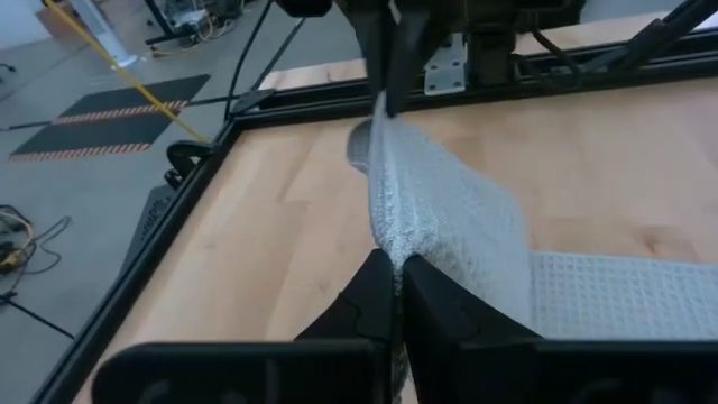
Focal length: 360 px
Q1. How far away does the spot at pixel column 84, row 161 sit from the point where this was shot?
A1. Roughly 255.8 cm from the viewpoint.

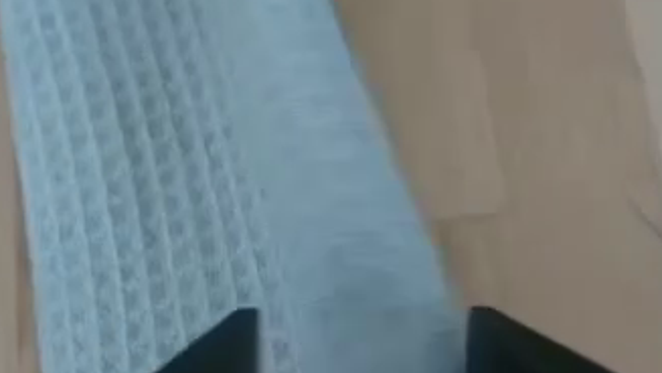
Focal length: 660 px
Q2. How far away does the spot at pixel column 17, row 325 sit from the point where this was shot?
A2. Roughly 17.2 cm from the viewpoint.

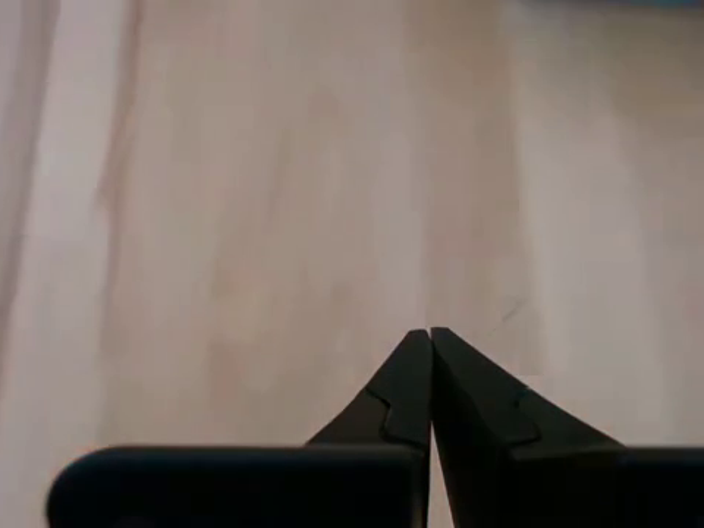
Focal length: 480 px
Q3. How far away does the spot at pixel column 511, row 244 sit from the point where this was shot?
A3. Roughly 20.7 cm from the viewpoint.

